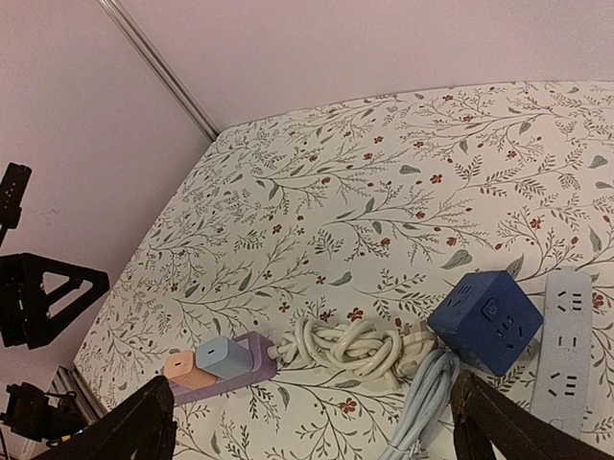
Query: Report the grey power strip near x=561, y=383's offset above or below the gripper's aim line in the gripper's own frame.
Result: Down: 90 mm.
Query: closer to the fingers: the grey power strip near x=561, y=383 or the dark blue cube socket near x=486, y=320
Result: The dark blue cube socket.
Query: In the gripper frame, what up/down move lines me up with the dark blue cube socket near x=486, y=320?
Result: Down: 54 mm.
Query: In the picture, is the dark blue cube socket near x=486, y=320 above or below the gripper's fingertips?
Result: Above.
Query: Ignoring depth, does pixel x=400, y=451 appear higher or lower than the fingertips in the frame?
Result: Lower.
